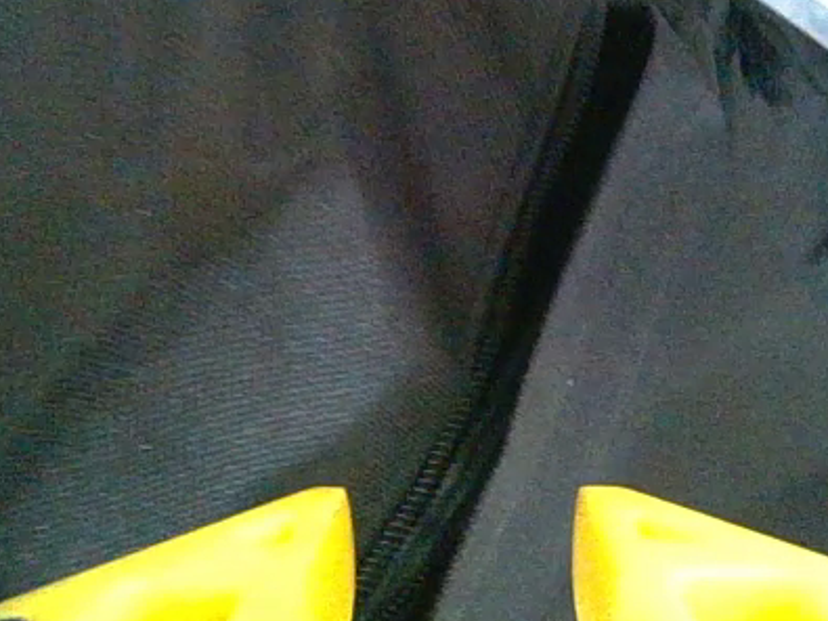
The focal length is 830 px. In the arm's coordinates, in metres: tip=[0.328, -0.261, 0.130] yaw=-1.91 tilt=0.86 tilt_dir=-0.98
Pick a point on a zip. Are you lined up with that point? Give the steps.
Zip: at (516, 313)
Going straight down, the gripper lands at: (327, 499)
Error right in the picture: about 0.036 m
Error up in the picture: about 0.030 m
Picture right, in the arm's axes = (cos(yaw), sin(yaw)) = (cos(-1.91), sin(-1.91)) = (-0.333, -0.943)
Picture up, in the arm's axes = (-sin(yaw), cos(yaw)) = (0.943, -0.333)
Move = error right * picture right + error up * picture up = 0.036 * (-0.333, -0.943) + 0.030 * (0.943, -0.333) = (0.016, -0.044) m
Goal = tip + move = (0.328, -0.261) + (0.016, -0.044) = (0.344, -0.305) m
Distance to move = sqrt(0.016^2 + (-0.044)^2) = 0.047 m
Lined up (within 0.02 m)? 0.047 >= 0.02, so no
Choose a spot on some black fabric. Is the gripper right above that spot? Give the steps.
Black fabric: at (344, 5)
Going straight down, the gripper lands at: (327, 499)
Error right in the picture: about 0.001 m
Error up in the picture: about 0.080 m
Picture right, in the arm's axes = (cos(yaw), sin(yaw)) = (cos(-1.91), sin(-1.91)) = (-0.333, -0.943)
Picture up, in the arm's axes = (-sin(yaw), cos(yaw)) = (0.943, -0.333)
Move = error right * picture right + error up * picture up = 0.001 * (-0.333, -0.943) + 0.080 * (0.943, -0.333) = (0.075, -0.028) m
Goal = tip + move = (0.328, -0.261) + (0.075, -0.028) = (0.403, -0.289) m
Distance to move = sqrt(0.075^2 + (-0.028)^2) = 0.080 m
Lined up (within 0.02 m)? 0.080 >= 0.02, so no
